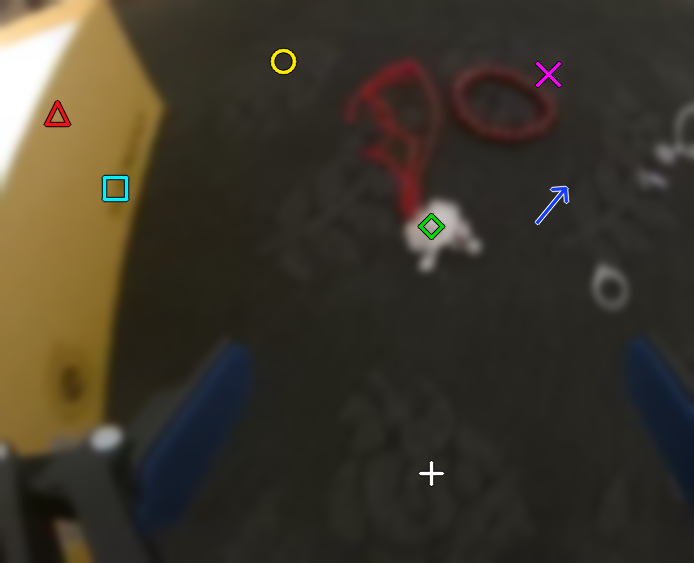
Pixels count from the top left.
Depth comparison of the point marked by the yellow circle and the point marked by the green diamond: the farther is the point marked by the yellow circle.
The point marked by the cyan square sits 0.25 meters from the camera.
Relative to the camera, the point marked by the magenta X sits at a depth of 0.27 meters.
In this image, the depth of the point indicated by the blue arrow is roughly 0.24 meters.
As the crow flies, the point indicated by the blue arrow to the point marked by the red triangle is 0.28 meters.
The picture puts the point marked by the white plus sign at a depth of 0.20 meters.
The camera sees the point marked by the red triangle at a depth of 0.19 meters.
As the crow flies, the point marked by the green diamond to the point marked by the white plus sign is 0.13 meters.
